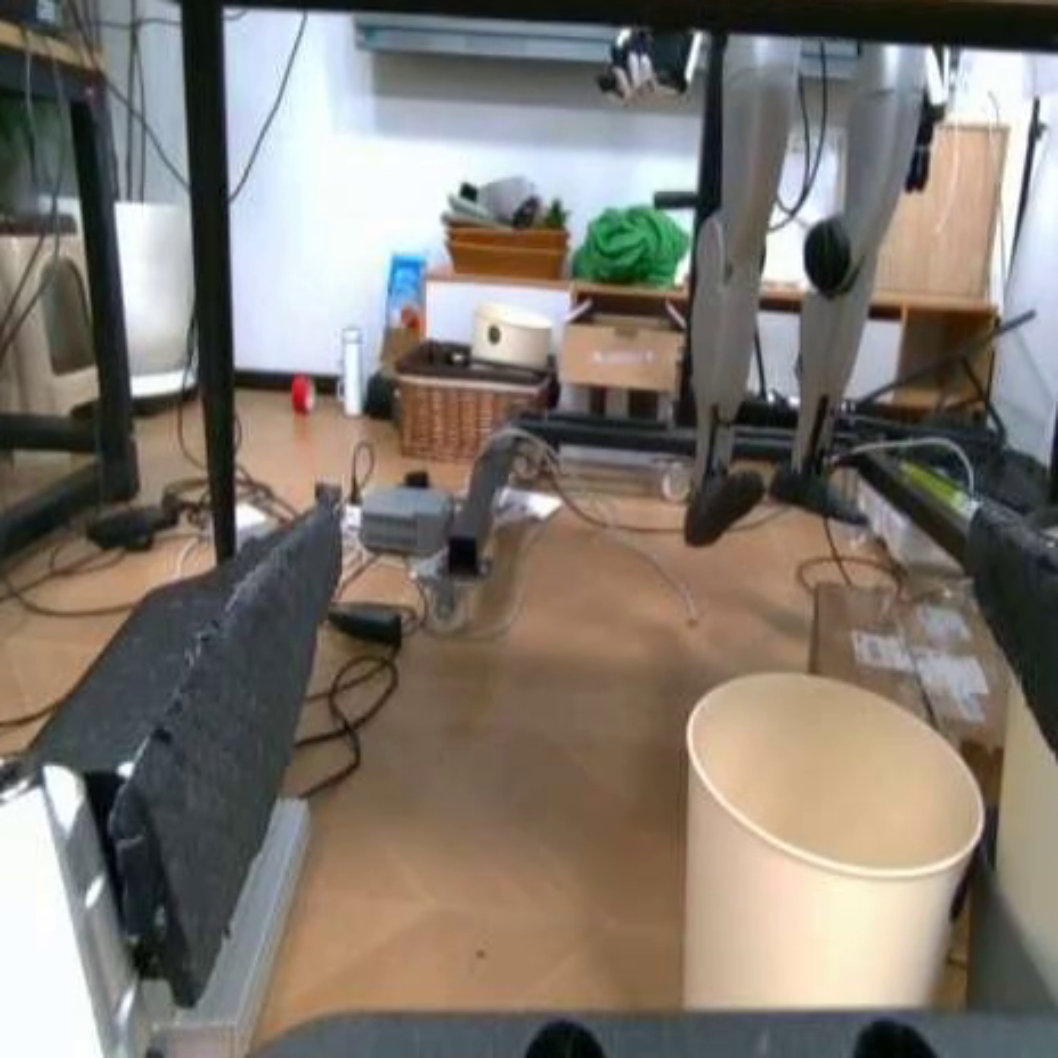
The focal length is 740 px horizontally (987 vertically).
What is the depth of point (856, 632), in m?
0.89
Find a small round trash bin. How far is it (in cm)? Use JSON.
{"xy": [835, 831], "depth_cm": 67.5}
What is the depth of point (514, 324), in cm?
207.7
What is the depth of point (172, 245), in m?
2.33
